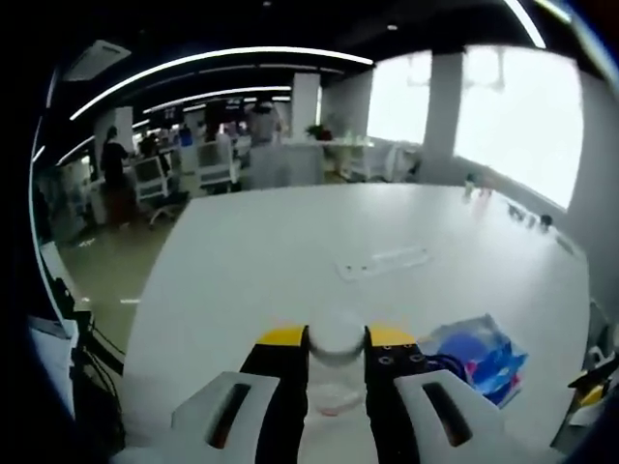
farther item, the point at (399, 385) vs the blue bag @ (479, 355) = blue bag @ (479, 355)
more distant of the white worktop @ (290, 251) / the point at (412, 159) = point at (412, 159)
measured distance the point at (399, 385) to the blue bag @ (479, 355) (centimeters) = 32.2
straight-line distance the white worktop @ (290, 251) to the point at (368, 231) (centimeters) = 23.7
